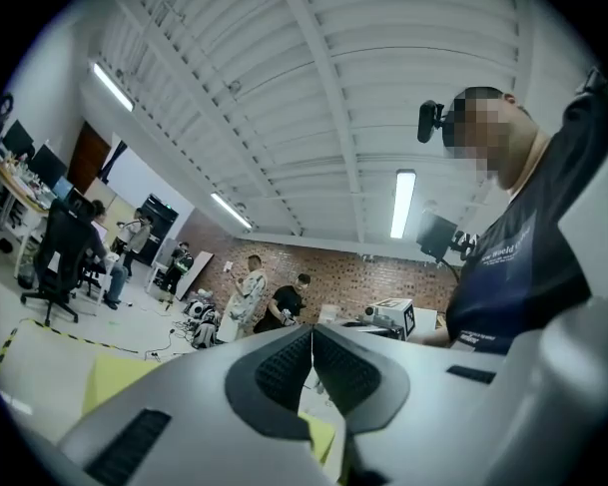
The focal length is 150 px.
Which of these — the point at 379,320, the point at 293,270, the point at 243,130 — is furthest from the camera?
the point at 293,270

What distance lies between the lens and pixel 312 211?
2.99m

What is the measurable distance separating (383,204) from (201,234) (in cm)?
666.0

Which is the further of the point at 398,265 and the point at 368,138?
the point at 398,265

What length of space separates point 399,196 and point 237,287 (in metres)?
2.20

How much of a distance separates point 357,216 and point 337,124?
4.880 feet

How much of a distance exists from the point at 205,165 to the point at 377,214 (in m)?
3.44

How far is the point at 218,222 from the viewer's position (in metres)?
3.89

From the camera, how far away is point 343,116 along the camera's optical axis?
45.05 inches

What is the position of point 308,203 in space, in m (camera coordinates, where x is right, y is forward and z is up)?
(0.092, 2.810, 0.758)

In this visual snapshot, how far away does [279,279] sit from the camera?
10.654 ft

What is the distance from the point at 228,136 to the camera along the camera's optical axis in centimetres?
174.6

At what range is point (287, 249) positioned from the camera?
11.762 feet

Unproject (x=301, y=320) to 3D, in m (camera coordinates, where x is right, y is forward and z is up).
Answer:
(-0.063, 2.617, -1.455)

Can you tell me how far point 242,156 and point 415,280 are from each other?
3462 mm

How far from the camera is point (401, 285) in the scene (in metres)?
2.25

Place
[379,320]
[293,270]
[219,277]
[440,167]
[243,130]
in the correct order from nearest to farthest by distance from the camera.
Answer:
[379,320] < [440,167] < [243,130] < [293,270] < [219,277]

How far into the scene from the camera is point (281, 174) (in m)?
2.33

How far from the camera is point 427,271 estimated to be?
2.17m

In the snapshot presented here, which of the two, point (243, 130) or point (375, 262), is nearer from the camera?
point (243, 130)

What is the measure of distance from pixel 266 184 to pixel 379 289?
2710 millimetres

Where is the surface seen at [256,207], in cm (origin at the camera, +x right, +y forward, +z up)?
(-114.4, 349.5, 86.3)

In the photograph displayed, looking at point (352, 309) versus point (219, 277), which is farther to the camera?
point (219, 277)
